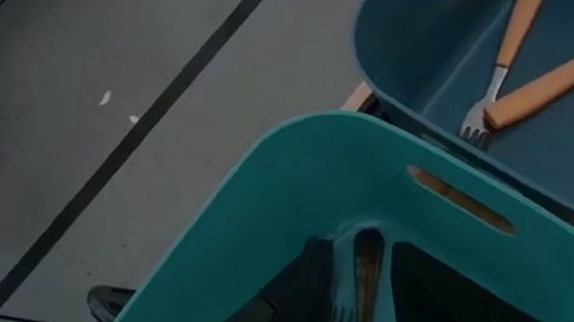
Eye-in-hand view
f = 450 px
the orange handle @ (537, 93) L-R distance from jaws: Right by 13.2 centimetres
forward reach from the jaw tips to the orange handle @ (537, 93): 21.1 centimetres
